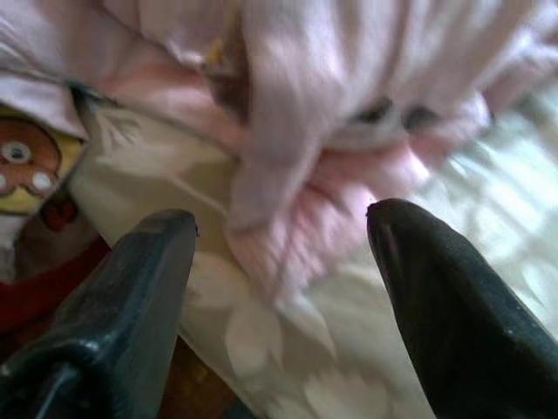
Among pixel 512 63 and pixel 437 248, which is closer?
pixel 437 248

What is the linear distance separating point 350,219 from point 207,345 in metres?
0.107

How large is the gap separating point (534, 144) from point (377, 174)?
0.100 meters

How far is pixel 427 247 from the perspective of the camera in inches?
2.80

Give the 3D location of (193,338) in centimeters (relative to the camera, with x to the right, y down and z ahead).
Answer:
(-4.6, 7.5, 19.6)

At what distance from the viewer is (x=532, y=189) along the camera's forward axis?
174 mm

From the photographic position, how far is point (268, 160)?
0.116 m

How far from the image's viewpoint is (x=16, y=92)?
17.4cm

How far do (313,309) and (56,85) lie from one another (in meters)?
0.179

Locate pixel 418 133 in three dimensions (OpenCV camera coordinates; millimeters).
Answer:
(63, -31, 152)

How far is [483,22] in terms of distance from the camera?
4.39 inches

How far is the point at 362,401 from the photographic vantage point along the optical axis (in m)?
0.155

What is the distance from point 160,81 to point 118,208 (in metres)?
0.078

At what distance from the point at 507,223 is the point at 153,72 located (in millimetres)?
197

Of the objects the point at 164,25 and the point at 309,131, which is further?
the point at 164,25

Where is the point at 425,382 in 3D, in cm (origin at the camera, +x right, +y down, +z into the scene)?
(3.2, 3.8, 7.3)

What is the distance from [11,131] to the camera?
0.642ft

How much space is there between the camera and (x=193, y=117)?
0.599 feet

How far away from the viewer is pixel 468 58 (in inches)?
4.74

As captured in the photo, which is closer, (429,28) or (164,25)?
(429,28)

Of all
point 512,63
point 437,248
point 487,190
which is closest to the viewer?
point 437,248

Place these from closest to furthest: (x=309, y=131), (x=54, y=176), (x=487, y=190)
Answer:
1. (x=309, y=131)
2. (x=487, y=190)
3. (x=54, y=176)

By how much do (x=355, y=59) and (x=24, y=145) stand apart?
0.197 meters
